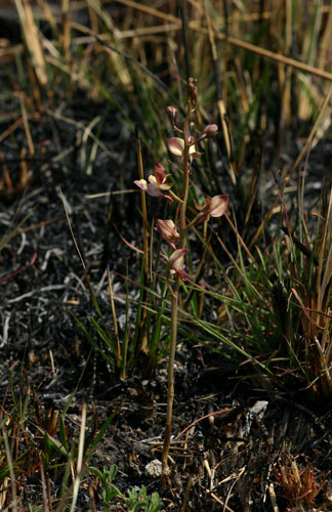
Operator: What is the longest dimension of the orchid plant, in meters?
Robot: 0.273
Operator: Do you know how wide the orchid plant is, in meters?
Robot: 0.053
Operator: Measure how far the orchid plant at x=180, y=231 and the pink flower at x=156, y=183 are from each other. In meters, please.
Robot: 0.038
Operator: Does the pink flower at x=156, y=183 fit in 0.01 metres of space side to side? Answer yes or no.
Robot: no
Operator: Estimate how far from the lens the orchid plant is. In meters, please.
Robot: 0.604
